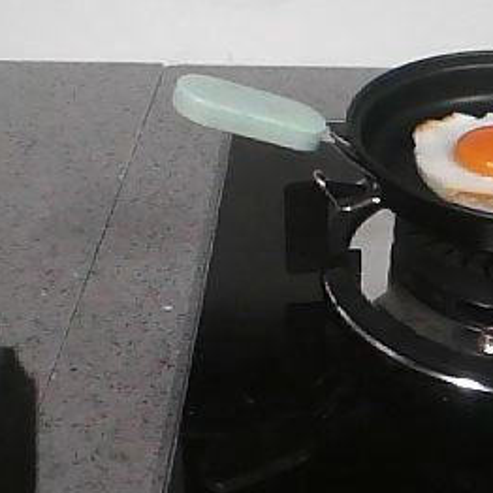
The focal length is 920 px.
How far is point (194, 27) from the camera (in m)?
0.687
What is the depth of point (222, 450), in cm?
36.8
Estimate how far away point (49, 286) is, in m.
0.464
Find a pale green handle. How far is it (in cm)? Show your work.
Position in the image: (226, 106)
Edges: (173, 92), (324, 133)
Size in pixels = √((324 - 173)² + (133 - 92)²) = 156 px
Real size ≈ 6.4 cm
Distance = focal length × real size / size in pixels = 920 × 6.4 / 156 = 37.7 cm
